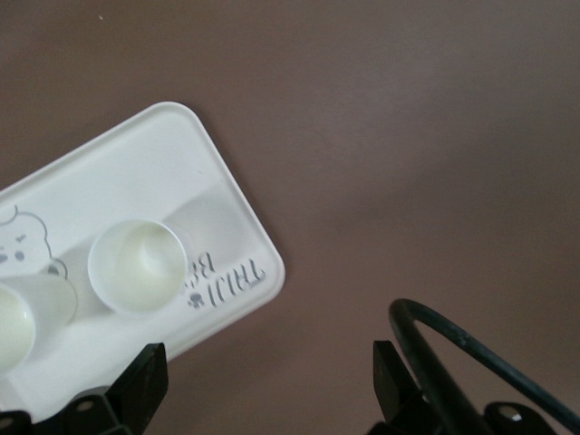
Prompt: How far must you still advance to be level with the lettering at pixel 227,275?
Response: Approx. 0.192 meters.

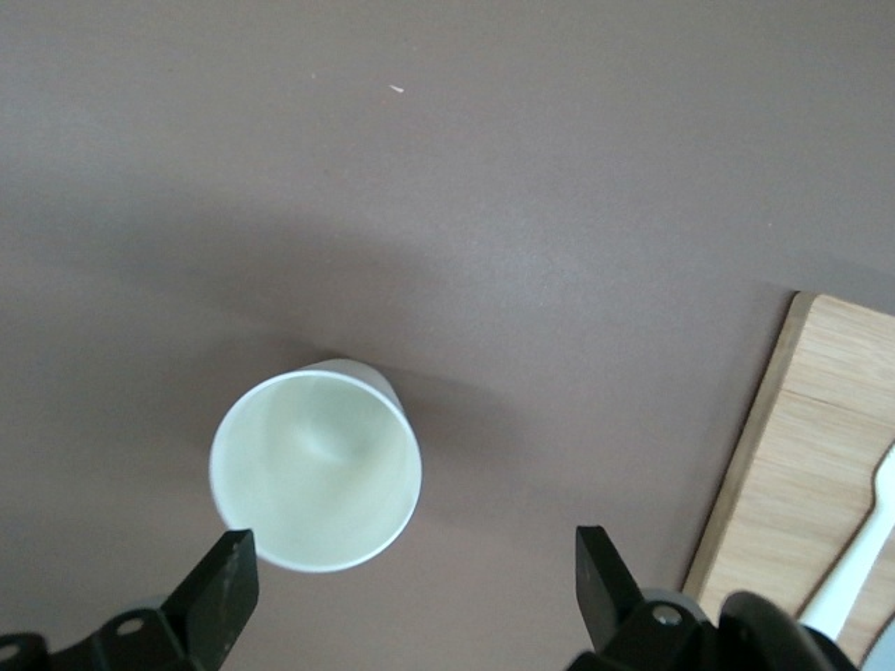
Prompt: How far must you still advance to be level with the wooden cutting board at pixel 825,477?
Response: Approx. 0.113 meters.

